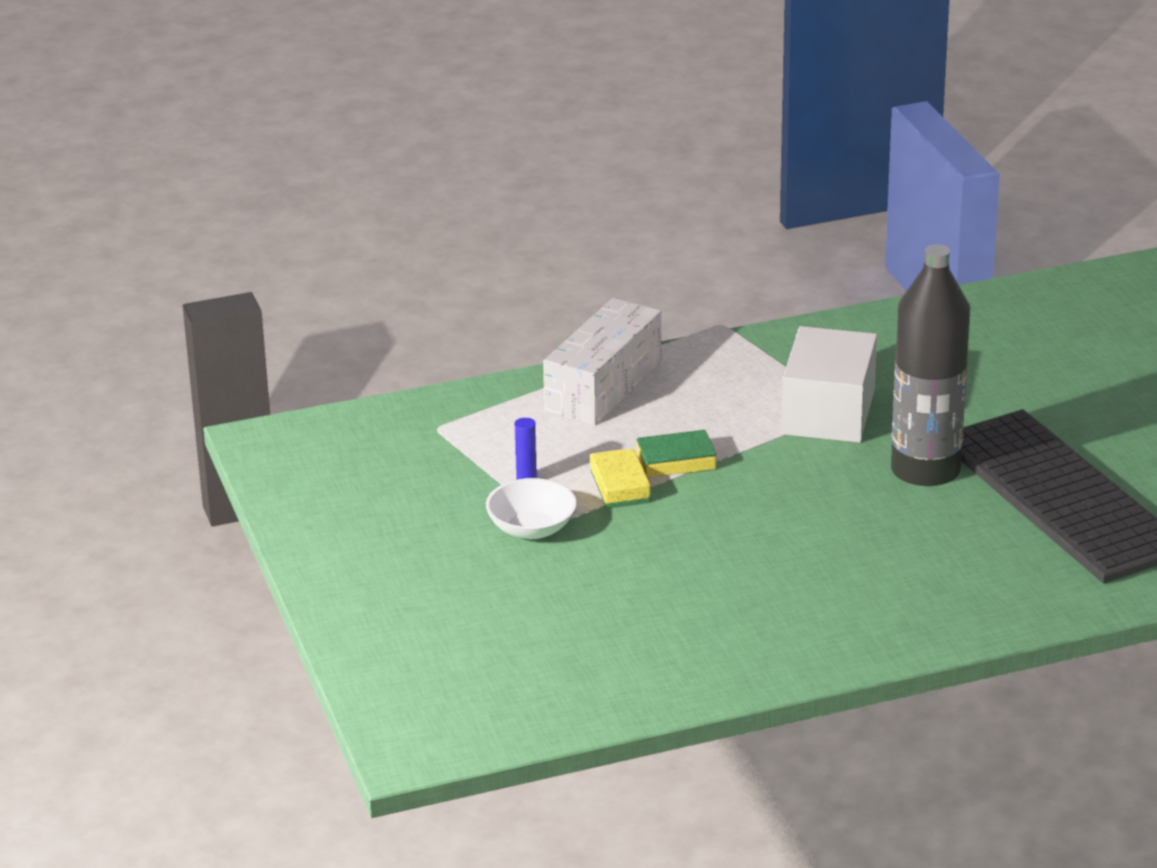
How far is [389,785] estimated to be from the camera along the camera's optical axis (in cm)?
326.8

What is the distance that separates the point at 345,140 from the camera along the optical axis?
656.1cm

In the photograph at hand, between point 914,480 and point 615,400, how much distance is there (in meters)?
0.418

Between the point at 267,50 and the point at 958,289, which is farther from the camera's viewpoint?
the point at 267,50

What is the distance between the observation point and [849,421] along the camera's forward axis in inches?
150.45

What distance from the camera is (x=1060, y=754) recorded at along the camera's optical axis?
4714 millimetres

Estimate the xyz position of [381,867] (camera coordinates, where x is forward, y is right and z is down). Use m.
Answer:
(4.513, -0.296, 0.650)

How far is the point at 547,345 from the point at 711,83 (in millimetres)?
1203

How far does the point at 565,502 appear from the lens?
369.0cm

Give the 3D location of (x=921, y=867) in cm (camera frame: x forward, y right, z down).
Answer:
(449.2, 51.2, 64.7)

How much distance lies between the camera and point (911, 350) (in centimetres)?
365.6

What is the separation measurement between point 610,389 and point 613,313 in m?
0.123

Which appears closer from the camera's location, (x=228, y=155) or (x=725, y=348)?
(x=725, y=348)

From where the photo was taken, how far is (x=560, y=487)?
369.8 centimetres

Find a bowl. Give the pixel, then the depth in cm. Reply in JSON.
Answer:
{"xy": [530, 507], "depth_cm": 370.9}

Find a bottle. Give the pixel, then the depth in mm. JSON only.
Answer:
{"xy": [930, 375], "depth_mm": 3663}

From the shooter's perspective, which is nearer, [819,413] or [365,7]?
[819,413]

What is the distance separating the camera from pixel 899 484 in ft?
12.314

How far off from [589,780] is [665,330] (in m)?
1.390
